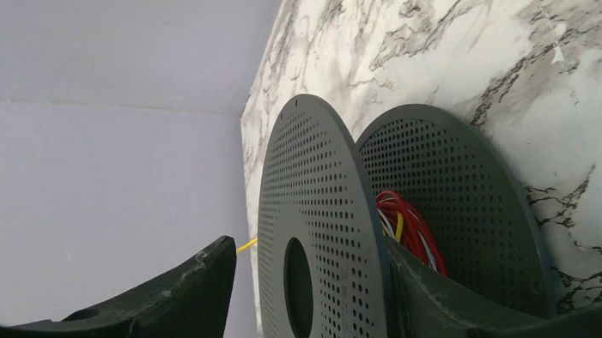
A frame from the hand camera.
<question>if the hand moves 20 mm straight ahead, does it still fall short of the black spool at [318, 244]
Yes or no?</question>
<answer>No.</answer>
